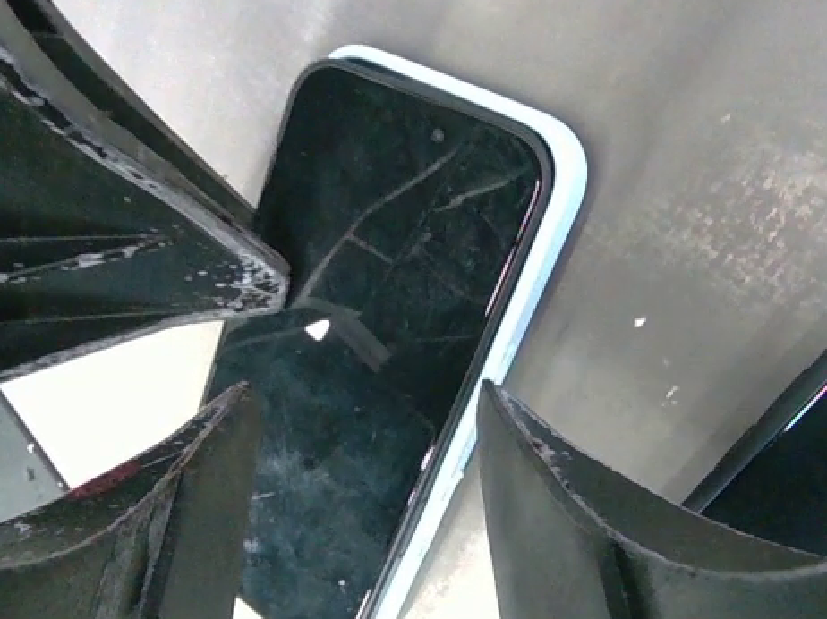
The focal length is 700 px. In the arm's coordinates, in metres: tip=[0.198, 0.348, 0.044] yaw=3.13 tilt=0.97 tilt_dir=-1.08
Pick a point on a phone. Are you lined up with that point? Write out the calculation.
Phone: pixel (371, 315)
Going straight down, the gripper lands at: (413, 387)
Offset right in the picture ≈ -0.011 m
Offset up in the picture ≈ 0.017 m
Picture right, in the arm's axes = (cos(yaw), sin(yaw)) = (cos(3.13), sin(3.13)) = (-1.000, 0.012)
Picture up, in the arm's axes = (-sin(yaw), cos(yaw)) = (-0.012, -1.000)
Move = offset right × picture right + offset up × picture up = -0.011 × (-1.000, 0.012) + 0.017 × (-0.012, -1.000) = (0.011, -0.017) m
Target = tip + move = (0.198, 0.348) + (0.011, -0.017) = (0.209, 0.331) m
Distance to move = √(0.011² + (-0.017)²) = 0.02025 m
Lined up (within 0.02 m)? 0.02025 ≥ 0.02, so no
